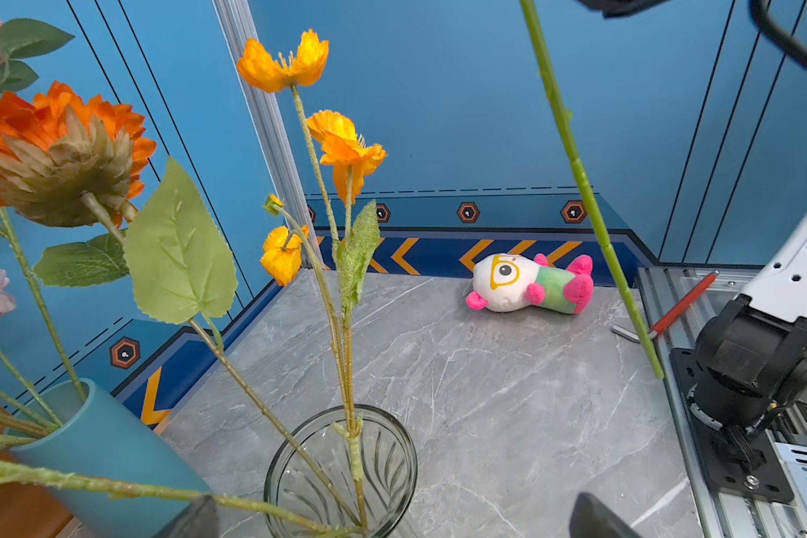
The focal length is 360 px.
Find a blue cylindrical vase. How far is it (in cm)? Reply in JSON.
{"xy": [105, 443], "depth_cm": 32.5}
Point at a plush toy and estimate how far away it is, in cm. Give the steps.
Position in the image: (514, 281)
Edges: (473, 281), (592, 284)
Apparent span = √((592 − 473)² + (284 − 281)²) = 119 px
Physical span ≈ 18.5 cm
Distance from the camera = focal length × physical span / apparent span = 360 × 18.5 / 119 = 56.0 cm
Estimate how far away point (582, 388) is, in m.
0.506
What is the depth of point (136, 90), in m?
0.539
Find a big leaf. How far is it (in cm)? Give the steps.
Position in the image: (177, 250)
Edges: (124, 254), (219, 231)
Apparent span = √((219 − 124)² + (254 − 231)²) = 98 px
Physical span ≈ 6.0 cm
Distance from the camera = focal length × physical span / apparent span = 360 × 6.0 / 98 = 22.0 cm
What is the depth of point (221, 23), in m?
0.660
